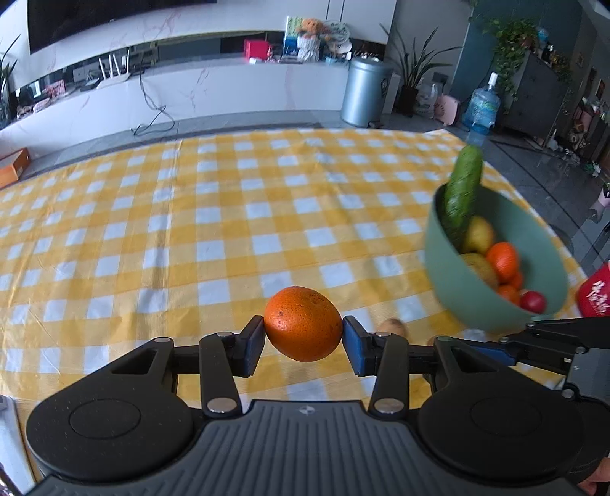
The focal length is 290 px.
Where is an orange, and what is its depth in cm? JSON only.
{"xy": [304, 324], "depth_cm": 13.1}
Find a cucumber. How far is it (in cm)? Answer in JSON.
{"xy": [460, 192], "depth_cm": 27.0}
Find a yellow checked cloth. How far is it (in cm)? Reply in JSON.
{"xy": [176, 240], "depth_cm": 29.7}
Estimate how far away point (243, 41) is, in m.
1.376
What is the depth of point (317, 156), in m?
0.445
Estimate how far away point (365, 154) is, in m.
0.473
